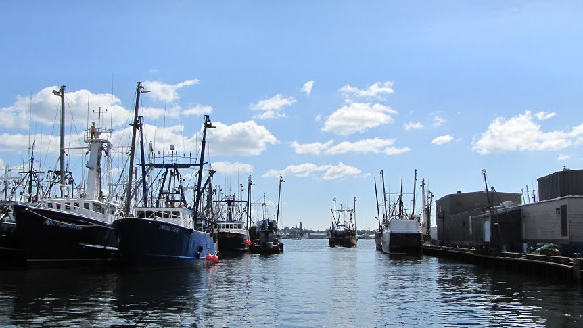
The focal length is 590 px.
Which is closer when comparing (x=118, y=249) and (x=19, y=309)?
(x=19, y=309)

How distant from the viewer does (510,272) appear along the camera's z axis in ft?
149

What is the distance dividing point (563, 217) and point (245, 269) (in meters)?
25.9

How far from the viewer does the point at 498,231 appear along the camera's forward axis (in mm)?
56854

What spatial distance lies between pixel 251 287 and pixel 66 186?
85.7 feet

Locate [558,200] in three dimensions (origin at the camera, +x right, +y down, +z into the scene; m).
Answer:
(20.80, 2.85, 46.30)

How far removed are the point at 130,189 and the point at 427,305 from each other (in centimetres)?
2620

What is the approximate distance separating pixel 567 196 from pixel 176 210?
3053 cm

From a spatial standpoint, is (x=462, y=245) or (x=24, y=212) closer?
(x=24, y=212)

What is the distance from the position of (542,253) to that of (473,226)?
2915 cm

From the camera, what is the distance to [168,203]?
58615 mm

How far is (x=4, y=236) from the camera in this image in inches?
1861

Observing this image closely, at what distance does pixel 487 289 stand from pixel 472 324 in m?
13.5

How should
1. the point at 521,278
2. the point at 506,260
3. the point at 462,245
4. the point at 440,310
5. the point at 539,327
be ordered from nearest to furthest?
1. the point at 539,327
2. the point at 440,310
3. the point at 521,278
4. the point at 506,260
5. the point at 462,245

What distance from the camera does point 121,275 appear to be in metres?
39.4

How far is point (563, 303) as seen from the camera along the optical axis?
1033 inches

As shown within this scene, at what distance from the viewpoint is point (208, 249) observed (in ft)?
179

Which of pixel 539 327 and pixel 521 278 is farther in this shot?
pixel 521 278

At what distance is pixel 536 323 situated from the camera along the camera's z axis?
2082cm

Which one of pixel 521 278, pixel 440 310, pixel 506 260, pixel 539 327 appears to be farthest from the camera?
pixel 506 260

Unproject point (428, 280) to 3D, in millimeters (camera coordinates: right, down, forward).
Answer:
(9236, 7900, 39830)

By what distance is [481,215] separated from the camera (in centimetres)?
6730

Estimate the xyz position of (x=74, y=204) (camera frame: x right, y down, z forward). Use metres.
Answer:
(-17.41, 3.26, 46.97)
